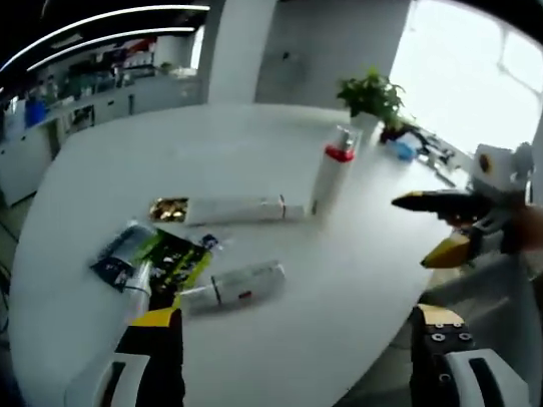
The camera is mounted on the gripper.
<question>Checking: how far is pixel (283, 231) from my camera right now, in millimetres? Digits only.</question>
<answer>328</answer>
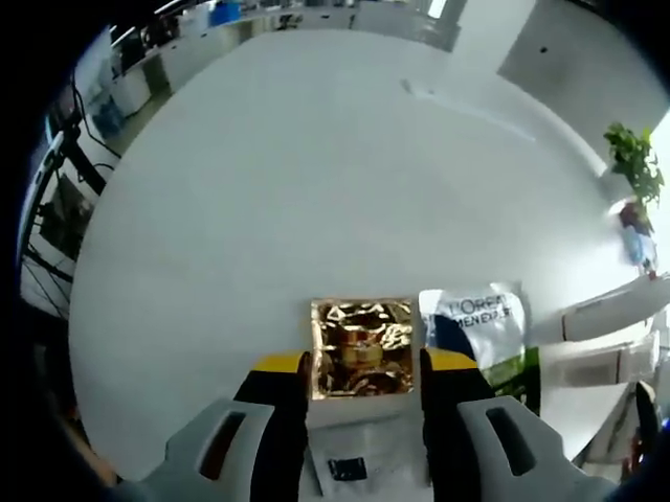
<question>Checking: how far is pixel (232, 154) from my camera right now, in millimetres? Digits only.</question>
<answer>173</answer>
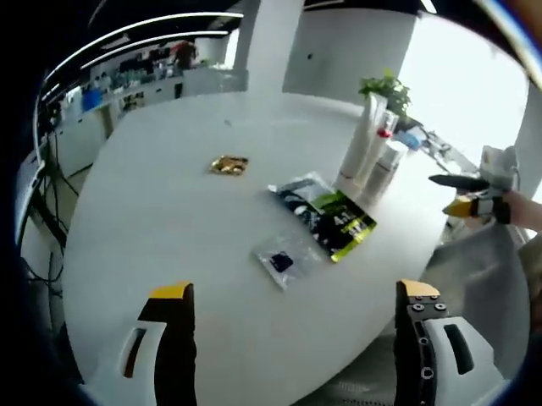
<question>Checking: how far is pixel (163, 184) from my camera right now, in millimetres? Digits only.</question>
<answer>252</answer>
